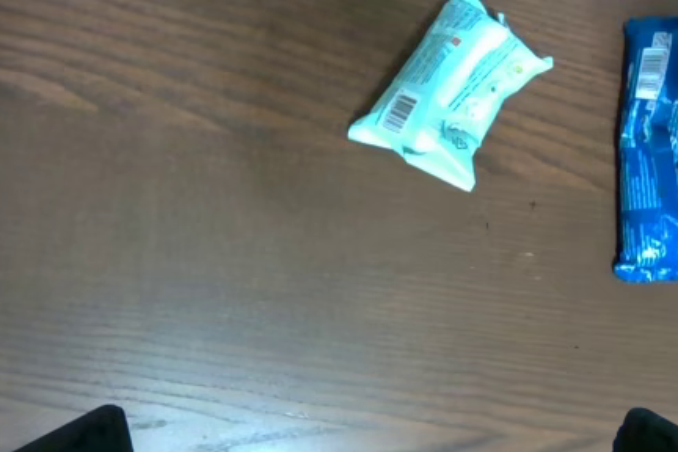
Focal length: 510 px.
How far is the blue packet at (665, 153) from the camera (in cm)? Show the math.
True span ~ 18.9 cm
Edges: (660, 279), (672, 18)
Span in the image = sqrt((672 - 660)**2 + (279 - 18)**2) = 261 px
Distance = focal length * true span / span in the image = 510 * 18.9 / 261 = 36.9 cm
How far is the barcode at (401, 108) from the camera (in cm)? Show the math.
True span ~ 2.5 cm
Edges: (390, 130), (409, 94)
Span in the image = sqrt((409 - 390)**2 + (130 - 94)**2) = 41 px
Distance = focal length * true span / span in the image = 510 * 2.5 / 41 = 31.1 cm
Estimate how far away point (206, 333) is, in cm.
31.5
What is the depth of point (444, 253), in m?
0.347
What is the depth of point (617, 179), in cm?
37.6
